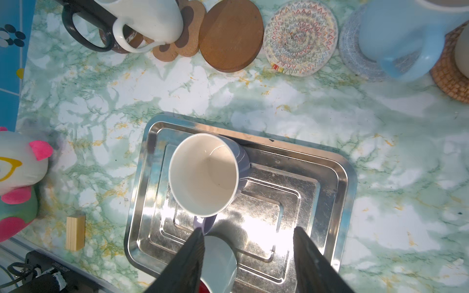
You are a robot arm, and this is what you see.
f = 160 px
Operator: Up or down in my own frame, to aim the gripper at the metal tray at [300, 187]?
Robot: down
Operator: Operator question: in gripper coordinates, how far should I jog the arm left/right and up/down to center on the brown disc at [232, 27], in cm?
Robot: left by 2.1 cm, up by 12.6 cm
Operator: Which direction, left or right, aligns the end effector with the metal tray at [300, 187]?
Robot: right
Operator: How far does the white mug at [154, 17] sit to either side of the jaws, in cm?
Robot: left by 12.7 cm
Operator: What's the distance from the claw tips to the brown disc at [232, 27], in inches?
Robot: 11.3 in
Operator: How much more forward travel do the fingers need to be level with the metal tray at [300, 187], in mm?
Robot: 128 mm
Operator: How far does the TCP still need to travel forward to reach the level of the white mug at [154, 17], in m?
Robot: 0.212 m
